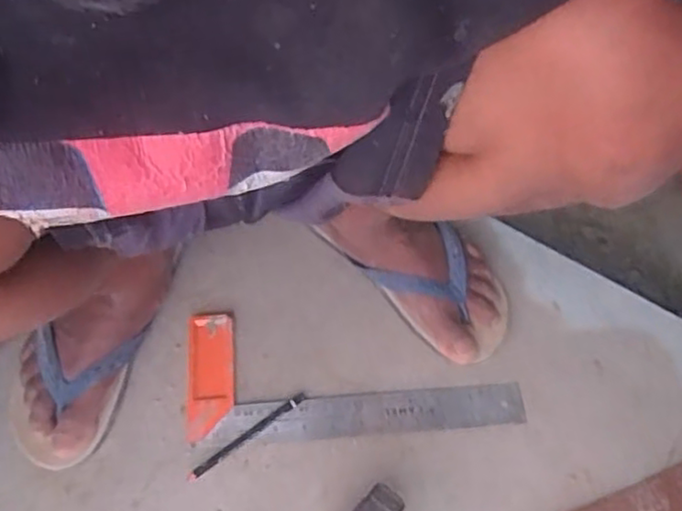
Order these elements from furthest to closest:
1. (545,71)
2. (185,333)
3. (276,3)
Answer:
(185,333) > (545,71) > (276,3)

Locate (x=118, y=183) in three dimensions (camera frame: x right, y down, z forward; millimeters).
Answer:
(-81, -26, 251)

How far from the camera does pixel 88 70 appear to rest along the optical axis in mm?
241

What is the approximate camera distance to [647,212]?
2.556 ft

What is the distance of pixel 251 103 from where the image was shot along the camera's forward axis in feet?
0.811

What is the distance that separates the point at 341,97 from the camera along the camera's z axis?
0.246 m

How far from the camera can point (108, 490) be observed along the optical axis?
0.598m

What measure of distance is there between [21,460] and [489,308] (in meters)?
0.444

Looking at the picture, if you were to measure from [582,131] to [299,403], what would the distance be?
1.359 ft

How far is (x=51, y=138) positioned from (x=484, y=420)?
49.1 cm

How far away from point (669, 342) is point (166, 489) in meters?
0.488

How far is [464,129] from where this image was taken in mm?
315

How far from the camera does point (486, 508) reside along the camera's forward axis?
1.942 feet

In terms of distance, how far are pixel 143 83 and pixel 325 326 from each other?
44.4 centimetres

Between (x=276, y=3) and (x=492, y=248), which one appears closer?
(x=276, y=3)

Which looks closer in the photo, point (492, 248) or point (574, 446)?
point (574, 446)

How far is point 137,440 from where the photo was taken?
2.029ft

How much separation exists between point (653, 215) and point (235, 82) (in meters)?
0.660

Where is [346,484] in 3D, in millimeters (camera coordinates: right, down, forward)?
(4, 199, 596)

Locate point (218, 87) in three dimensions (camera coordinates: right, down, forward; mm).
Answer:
(-44, -60, 246)

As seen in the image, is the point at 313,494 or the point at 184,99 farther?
the point at 313,494

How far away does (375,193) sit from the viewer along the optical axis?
366mm

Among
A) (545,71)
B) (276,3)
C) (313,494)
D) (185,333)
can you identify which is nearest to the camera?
(276,3)
